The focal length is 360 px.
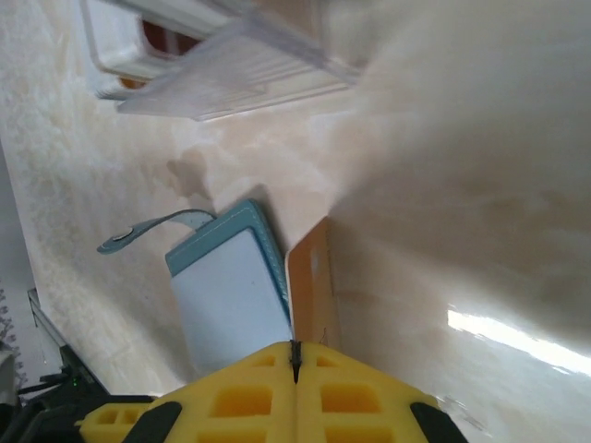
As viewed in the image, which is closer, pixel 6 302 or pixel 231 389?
pixel 231 389

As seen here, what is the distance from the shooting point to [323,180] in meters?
0.13

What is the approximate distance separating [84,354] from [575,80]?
55.5 centimetres

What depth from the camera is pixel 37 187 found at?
0.44m

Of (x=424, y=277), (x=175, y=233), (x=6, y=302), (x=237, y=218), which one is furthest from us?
(x=6, y=302)

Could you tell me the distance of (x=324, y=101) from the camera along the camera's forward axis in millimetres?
125

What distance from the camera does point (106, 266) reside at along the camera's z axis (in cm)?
32.6

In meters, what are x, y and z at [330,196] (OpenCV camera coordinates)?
(0.013, -0.011, 0.133)

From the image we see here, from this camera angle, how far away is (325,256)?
13.4 centimetres

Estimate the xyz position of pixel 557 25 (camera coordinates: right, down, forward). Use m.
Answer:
(0.058, -0.044, 0.079)

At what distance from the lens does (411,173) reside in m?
0.11

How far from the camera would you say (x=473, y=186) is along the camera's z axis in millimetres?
99

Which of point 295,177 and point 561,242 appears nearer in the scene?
point 561,242

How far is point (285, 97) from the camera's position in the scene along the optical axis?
0.14 m

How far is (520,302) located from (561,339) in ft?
0.04

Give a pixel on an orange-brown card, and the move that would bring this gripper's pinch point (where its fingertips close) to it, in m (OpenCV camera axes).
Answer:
(312, 286), offset (0.005, -0.016, 0.022)

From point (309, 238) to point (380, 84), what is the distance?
5.2 centimetres

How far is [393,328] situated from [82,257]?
1.160 feet
